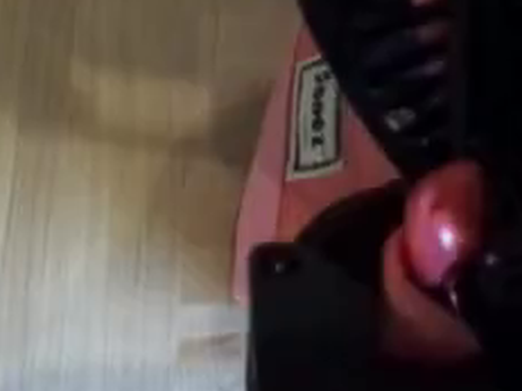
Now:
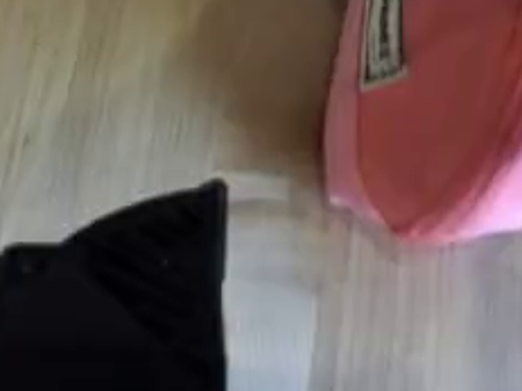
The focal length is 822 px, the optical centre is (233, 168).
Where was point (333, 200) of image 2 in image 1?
hidden
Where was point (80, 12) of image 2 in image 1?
[7, 137]
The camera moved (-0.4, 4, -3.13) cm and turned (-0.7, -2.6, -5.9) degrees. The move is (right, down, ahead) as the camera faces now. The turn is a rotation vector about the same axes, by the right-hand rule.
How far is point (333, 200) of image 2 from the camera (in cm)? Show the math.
In image 1: hidden, so can't triangulate
Depth ≈ 30.2 cm
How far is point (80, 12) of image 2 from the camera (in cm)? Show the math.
In image 1: (7, 137)
Lens distortion: small
With the camera's turn undone = (7, 137) rotated by (0.7, 2.6, 5.9) degrees = (51, 106)
Shift in y = 106 − 12 = 94 px
Pixels from centre = 106 − 168 = -62 px
Depth = (focal length × move down − pixels from centre × move ahead) / shift = (822 × 4 − (-62) × (-3.13)) / 94 = (3288 − 194.06) / 94 = 3093.94 / 94 = 32.9 cm
